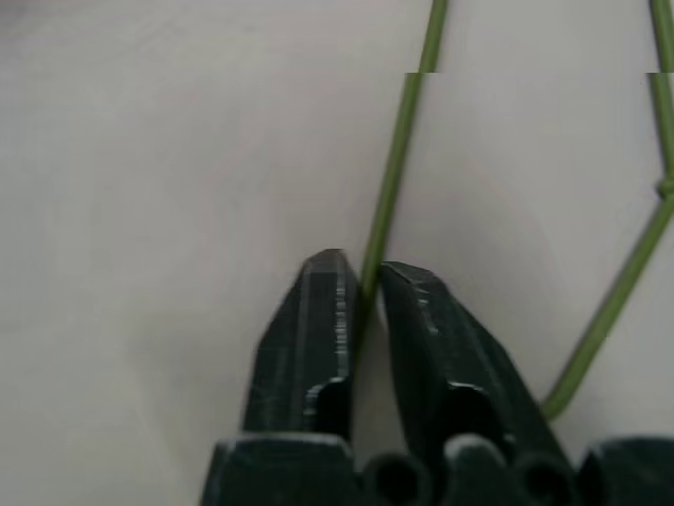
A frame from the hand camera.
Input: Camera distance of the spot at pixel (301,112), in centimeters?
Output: Around 11.5 cm.
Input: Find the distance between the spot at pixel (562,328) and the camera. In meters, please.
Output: Around 0.102 m.
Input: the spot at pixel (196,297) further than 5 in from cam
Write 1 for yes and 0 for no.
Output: 0
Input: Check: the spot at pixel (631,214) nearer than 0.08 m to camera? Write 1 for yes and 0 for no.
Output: 0
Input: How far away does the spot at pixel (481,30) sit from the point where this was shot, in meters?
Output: Around 0.113 m.
